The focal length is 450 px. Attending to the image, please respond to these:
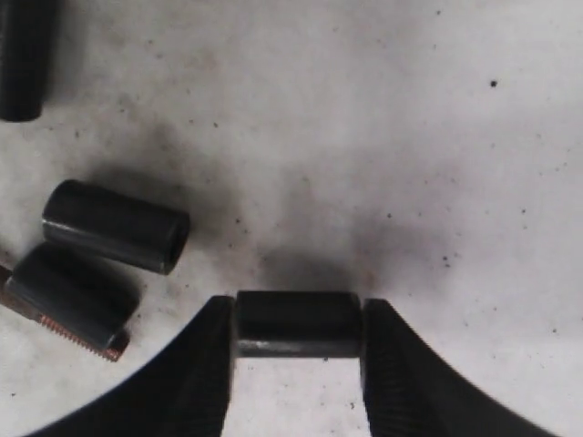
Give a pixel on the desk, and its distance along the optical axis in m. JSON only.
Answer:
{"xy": [437, 137], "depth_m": 0.112}

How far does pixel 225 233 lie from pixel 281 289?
0.024 meters

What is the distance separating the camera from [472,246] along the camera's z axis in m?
0.121

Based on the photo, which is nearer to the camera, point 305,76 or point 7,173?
point 305,76

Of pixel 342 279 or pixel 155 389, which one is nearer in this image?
pixel 155 389

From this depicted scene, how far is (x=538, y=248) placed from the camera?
11.9cm

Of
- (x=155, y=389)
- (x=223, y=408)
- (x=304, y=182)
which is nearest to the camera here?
(x=155, y=389)

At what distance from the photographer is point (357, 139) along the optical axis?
0.376 feet

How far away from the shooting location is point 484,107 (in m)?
0.107

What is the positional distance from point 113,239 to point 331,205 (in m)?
0.059

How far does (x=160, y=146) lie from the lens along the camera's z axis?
123 millimetres

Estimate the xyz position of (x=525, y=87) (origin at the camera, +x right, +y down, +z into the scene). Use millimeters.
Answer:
(53, -26, 104)

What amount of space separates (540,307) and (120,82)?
0.129m

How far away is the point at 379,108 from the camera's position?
11.1cm

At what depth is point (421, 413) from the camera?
0.071m

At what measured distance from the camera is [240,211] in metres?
0.128

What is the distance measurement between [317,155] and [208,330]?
5.2 centimetres

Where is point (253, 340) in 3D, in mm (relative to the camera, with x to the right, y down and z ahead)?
(-10, 35, 113)
